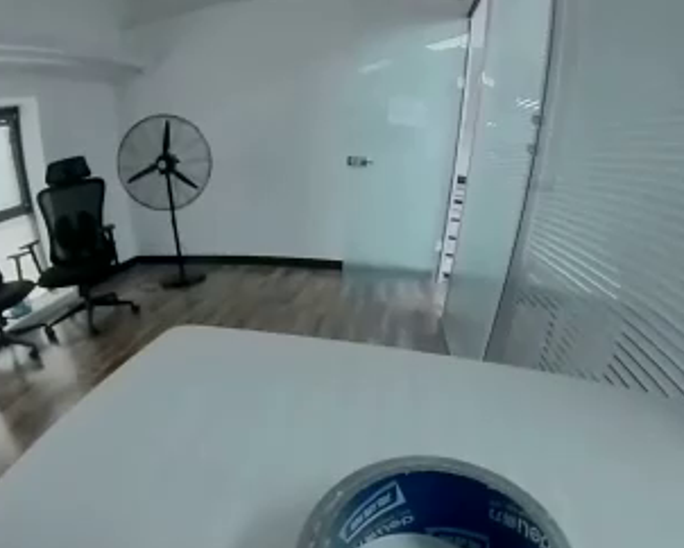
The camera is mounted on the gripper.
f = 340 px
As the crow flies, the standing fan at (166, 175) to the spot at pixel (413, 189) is 5.8 ft.
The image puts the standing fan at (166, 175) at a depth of 7.8 ft.
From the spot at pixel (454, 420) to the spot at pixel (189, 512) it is 0.7 ft.
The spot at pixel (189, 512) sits 0.5 ft from the camera.
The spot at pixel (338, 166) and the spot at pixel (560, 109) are 6.6 ft apart.
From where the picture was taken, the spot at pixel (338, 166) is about 9.0 ft away.
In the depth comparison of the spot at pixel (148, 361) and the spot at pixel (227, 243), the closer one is the spot at pixel (148, 361).
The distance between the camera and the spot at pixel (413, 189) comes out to 8.8 ft.
